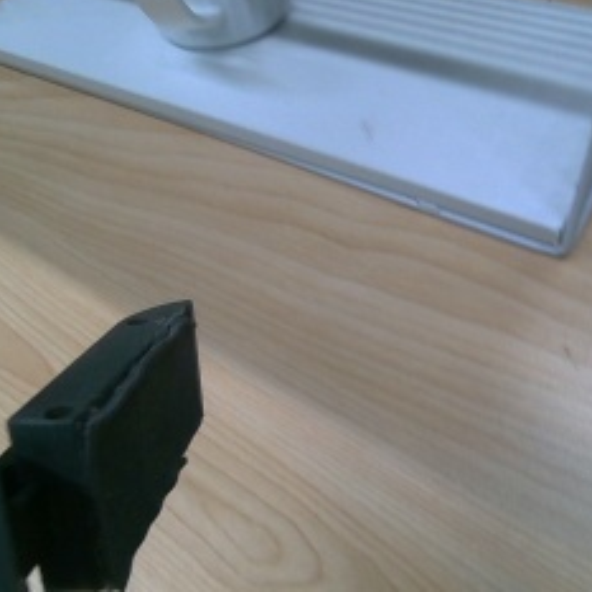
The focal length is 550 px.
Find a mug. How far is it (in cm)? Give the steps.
Pixel: (209, 13)
Opposite edges: (148, 16), (283, 16)
Apparent span = 283 − 148 = 135 px
Real span ≈ 7.1 cm
Distance from the camera = focal length × real span ÷ apparent span = 550 × 7.1 ÷ 135 = 28.9 cm
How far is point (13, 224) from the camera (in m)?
0.260
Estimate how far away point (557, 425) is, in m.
0.182
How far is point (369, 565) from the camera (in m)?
0.163
